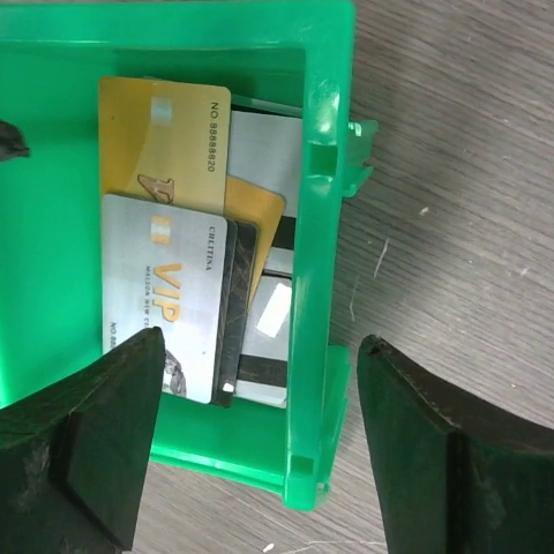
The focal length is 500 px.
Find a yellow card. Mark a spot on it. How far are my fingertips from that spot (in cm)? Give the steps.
Where the fingertips would meet: at (258, 344), depth ≈ 14.9 cm
Yellow card: at (164, 120), depth ≈ 18.5 cm
Forward = object depth − fingertip depth = 18.5 − 14.9 = 3.6 cm
Right of the fingertips ≈ -3.6 cm
Down from the fingertips ≈ -7.8 cm
Total distance = √(forward² + right² + down²) = √(3.6² + (-3.6)² + (-7.8)²) = 9.3 cm
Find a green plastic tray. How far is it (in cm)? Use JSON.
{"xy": [38, 187], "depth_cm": 17.7}
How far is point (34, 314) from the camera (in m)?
0.185
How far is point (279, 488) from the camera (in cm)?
19.7
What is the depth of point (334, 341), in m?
0.220
